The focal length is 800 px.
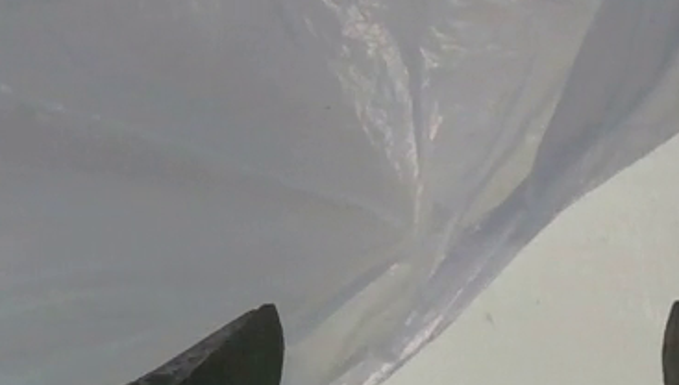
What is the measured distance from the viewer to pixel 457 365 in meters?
0.410

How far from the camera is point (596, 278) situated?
1.043ft

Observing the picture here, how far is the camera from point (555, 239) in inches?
12.99

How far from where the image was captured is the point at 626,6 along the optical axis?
0.261 metres

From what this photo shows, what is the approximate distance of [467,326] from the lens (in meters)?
0.395

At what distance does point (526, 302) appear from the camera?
35.5 centimetres

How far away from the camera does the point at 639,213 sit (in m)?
0.292

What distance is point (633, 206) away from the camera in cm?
29.4
